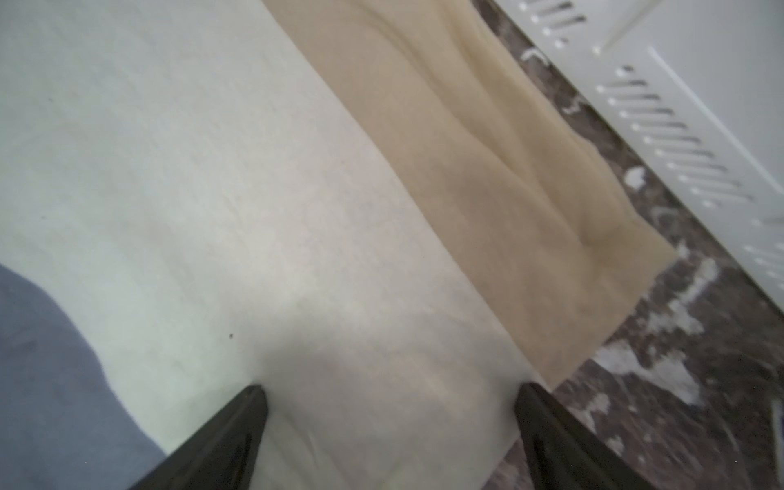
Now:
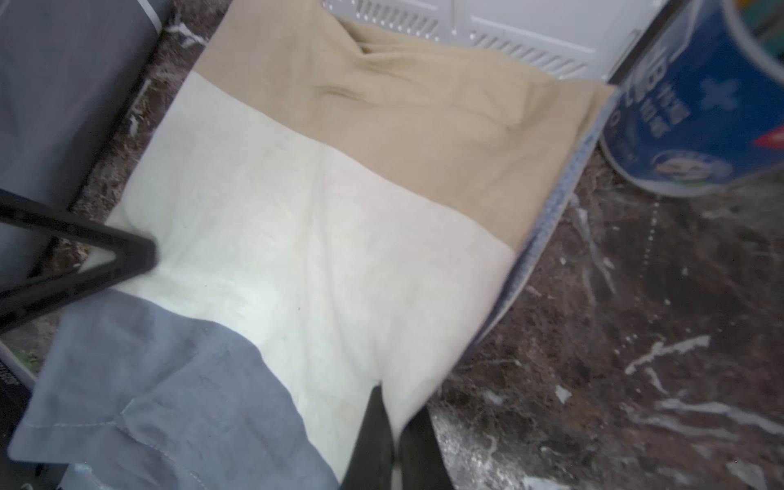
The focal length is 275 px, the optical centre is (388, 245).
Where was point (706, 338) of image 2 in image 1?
out of view
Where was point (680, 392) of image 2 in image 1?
out of view
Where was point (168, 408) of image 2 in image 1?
out of view
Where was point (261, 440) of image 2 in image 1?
out of view
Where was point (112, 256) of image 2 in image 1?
moved
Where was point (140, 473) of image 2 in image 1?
out of view
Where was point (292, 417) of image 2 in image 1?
out of view
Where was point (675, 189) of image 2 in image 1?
out of view
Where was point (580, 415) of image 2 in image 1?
out of view
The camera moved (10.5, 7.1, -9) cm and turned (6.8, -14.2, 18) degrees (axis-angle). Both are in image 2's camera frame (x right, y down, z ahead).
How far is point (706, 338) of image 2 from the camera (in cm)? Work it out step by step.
In image 1: out of view, so can't triangulate
Depth by eye ≈ 12.6 cm
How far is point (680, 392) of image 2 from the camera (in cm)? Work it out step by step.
In image 1: out of view, so can't triangulate
Depth by eye ≈ 12.6 cm
